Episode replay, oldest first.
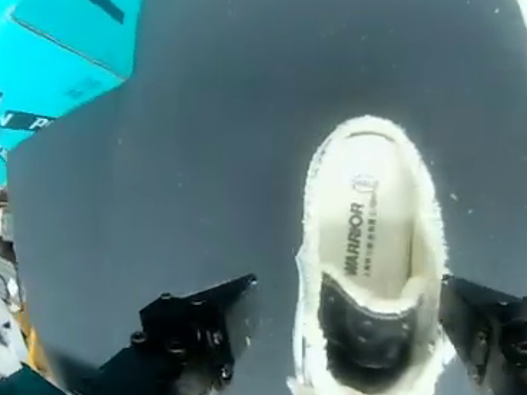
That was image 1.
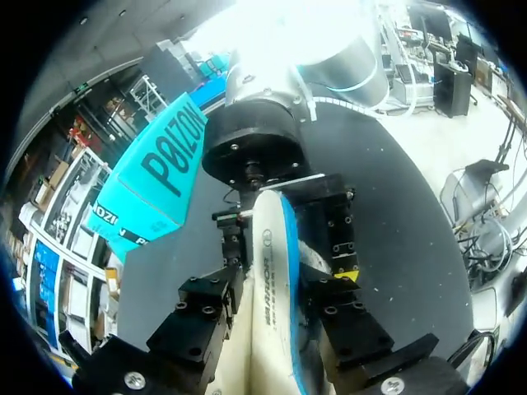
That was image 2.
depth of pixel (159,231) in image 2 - 12 inches
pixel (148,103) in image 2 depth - 103 inches
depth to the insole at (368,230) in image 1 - 8 inches
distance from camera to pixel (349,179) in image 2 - 8 inches
